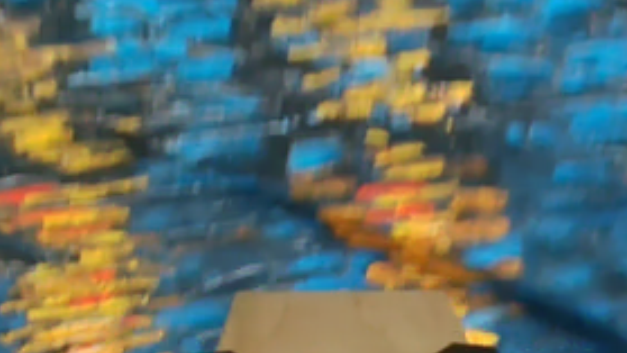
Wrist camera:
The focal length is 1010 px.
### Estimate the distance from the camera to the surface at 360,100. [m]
About 0.398 meters.

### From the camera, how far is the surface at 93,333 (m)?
About 0.428 meters.

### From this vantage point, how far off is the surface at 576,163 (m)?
About 0.403 meters.

